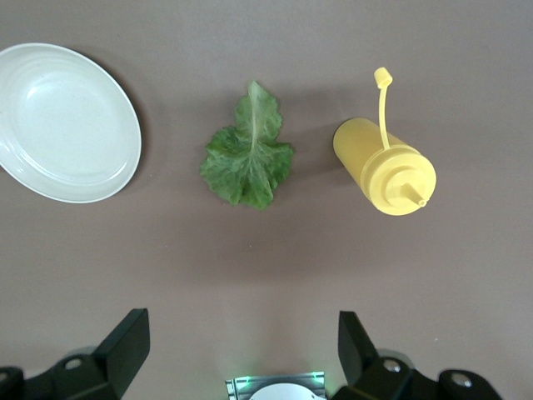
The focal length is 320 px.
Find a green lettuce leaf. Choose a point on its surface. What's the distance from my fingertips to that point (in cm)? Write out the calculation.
Where the fingertips would meet: pixel (247, 318), depth ≈ 16.4 cm
Green lettuce leaf: pixel (247, 159), depth ≈ 42.8 cm
Forward = object depth - fingertip depth = 42.8 - 16.4 = 26.4 cm
Right of the fingertips ≈ -1.7 cm
Down from the fingertips ≈ -11.5 cm
Total distance = √(forward² + right² + down²) = √(26.4² + (-1.7)² + (-11.5)²) = 28.8 cm
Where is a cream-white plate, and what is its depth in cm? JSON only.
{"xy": [66, 124], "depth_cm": 41.7}
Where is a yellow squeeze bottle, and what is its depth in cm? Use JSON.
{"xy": [387, 171], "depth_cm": 28.6}
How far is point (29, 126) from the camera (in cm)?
41.6
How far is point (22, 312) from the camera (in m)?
0.555
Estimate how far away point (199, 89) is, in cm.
40.8
